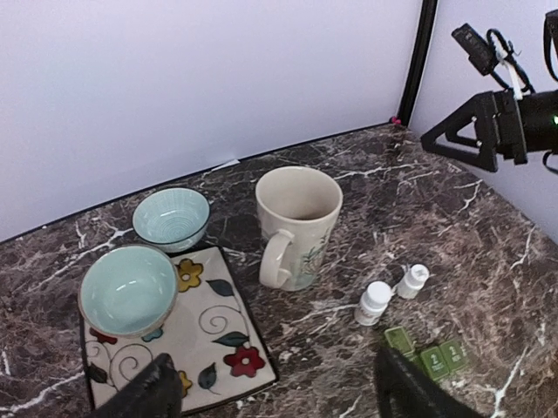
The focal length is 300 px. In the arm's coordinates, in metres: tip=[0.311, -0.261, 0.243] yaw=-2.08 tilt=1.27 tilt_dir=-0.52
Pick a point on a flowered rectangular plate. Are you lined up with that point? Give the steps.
Flowered rectangular plate: at (210, 337)
Going straight down, the gripper lands: below the image
Offset right in the image ≈ -0.067 m
Offset up in the image ≈ 0.109 m
Image right, in the arm's axes = (cos(yaw), sin(yaw)) = (cos(-2.08), sin(-2.08)) = (-0.487, -0.873)
Image up, in the arm's axes = (-sin(yaw), cos(yaw)) = (0.873, -0.487)
Move = offset right × image right + offset up × image up = -0.067 × (-0.487, -0.873) + 0.109 × (0.873, -0.487) = (0.128, 0.005) m
Goal = tip + move = (0.311, -0.261) + (0.128, 0.005) = (0.439, -0.256) m
Length of the move = √(0.128² + 0.005²) = 0.128 m
Lined up (within 0.02 m)? 0.128 ≥ 0.02, so no
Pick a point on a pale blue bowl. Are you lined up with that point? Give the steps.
Pale blue bowl: at (128, 291)
Going straight down, the gripper lands: below the image
Offset right in the image ≈ -0.170 m
Offset up in the image ≈ 0.144 m
Image right, in the arm's axes = (cos(yaw), sin(yaw)) = (cos(-2.08), sin(-2.08)) = (-0.487, -0.873)
Image up, in the arm's axes = (-sin(yaw), cos(yaw)) = (0.873, -0.487)
Move = offset right × image right + offset up × image up = -0.170 × (-0.487, -0.873) + 0.144 × (0.873, -0.487) = (0.209, 0.078) m
Goal = tip + move = (0.311, -0.261) + (0.209, 0.078) = (0.520, -0.183) m
Length of the move = √(0.209² + 0.078²) = 0.223 m
Lined up (within 0.02 m)? 0.223 ≥ 0.02, so no
